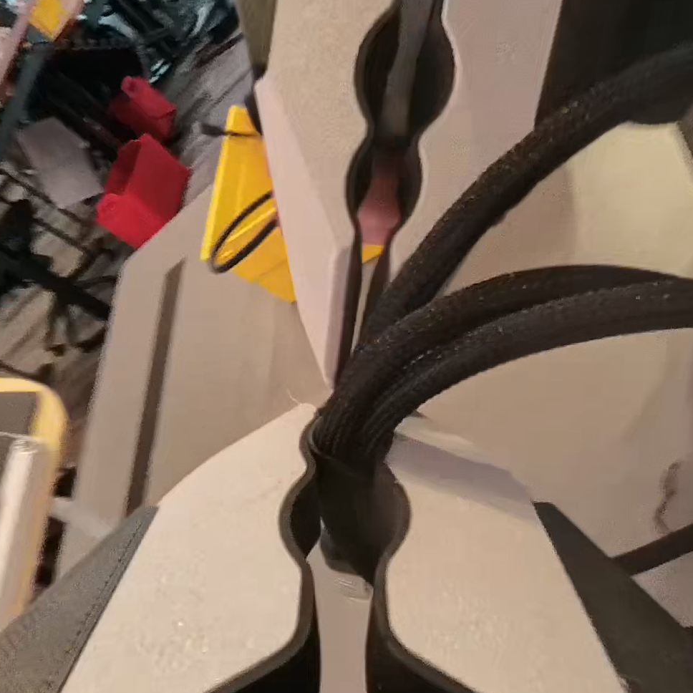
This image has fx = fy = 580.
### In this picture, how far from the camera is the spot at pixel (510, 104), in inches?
It's roughly 5.1 inches from the lens.

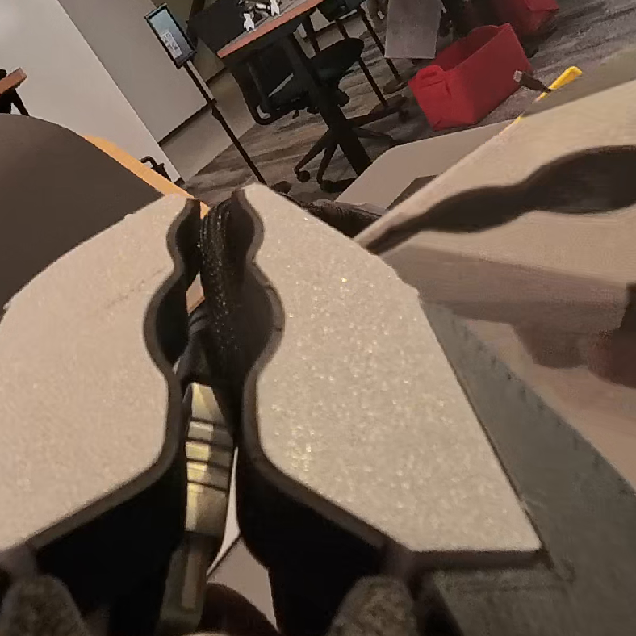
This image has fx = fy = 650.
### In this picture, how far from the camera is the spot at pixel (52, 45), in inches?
It's roughly 177.3 inches from the lens.

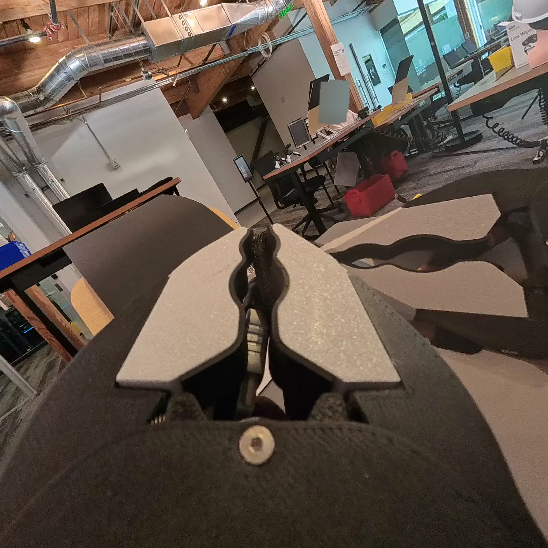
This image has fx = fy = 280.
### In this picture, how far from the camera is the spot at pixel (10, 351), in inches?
It's roughly 182.0 inches from the lens.

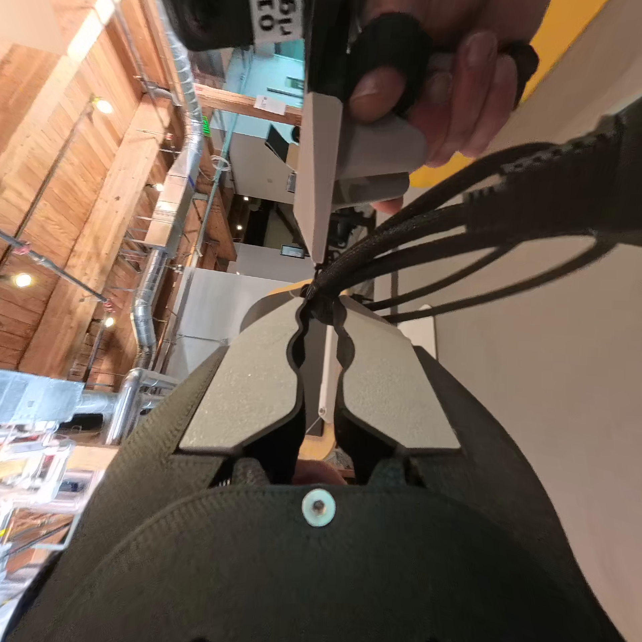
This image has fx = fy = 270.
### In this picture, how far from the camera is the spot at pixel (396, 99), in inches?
It's roughly 4.4 inches from the lens.

